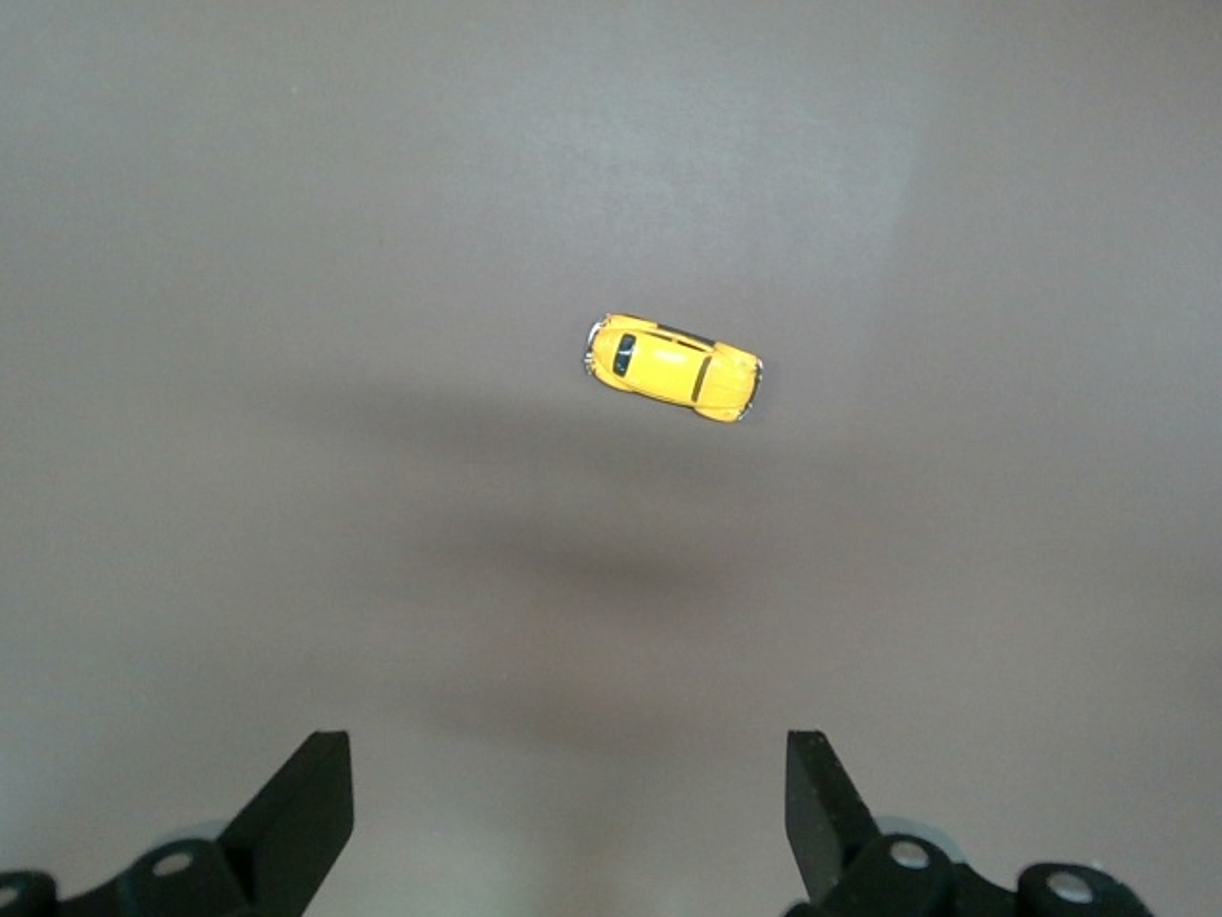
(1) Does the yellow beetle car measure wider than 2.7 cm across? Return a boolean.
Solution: true
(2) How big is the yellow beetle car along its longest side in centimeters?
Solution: 10.9
